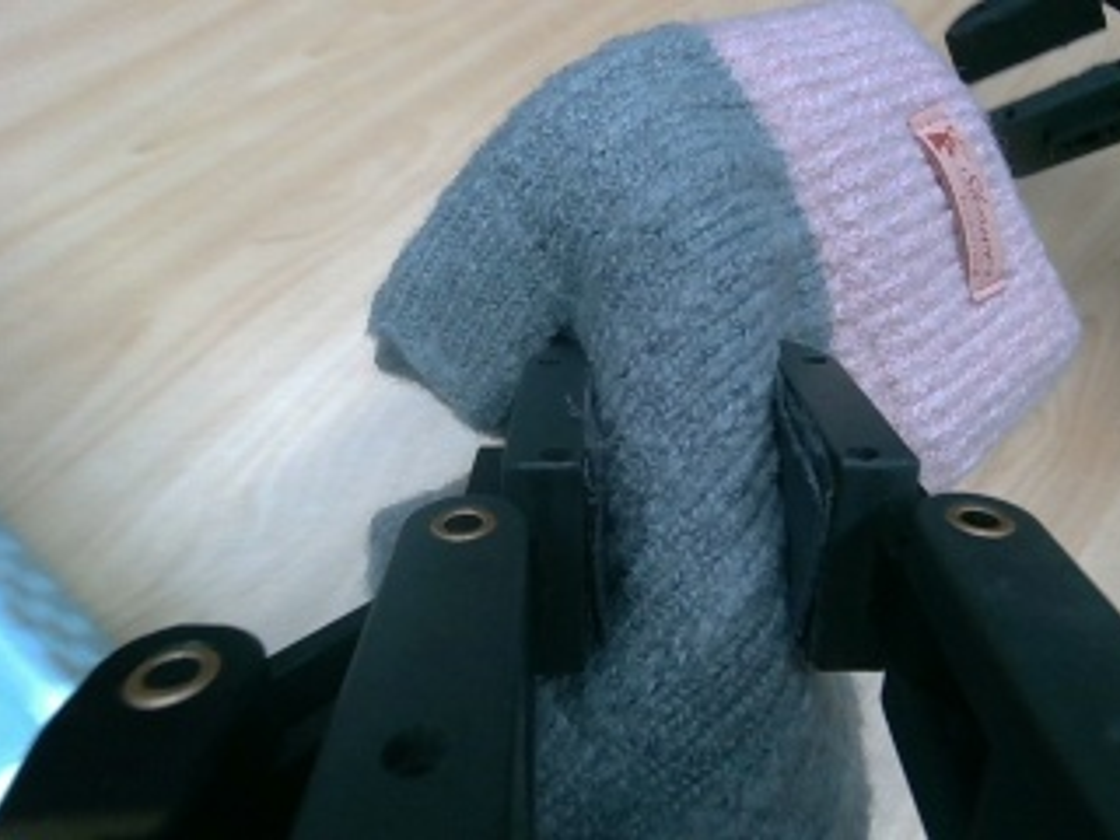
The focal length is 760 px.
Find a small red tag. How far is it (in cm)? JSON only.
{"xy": [946, 145], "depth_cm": 12.9}
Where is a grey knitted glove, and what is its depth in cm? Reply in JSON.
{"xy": [701, 211], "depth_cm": 9.9}
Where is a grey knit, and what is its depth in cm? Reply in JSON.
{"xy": [614, 229], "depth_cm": 9.9}
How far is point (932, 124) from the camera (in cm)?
13.0
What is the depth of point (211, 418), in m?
0.231
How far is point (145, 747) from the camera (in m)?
0.053
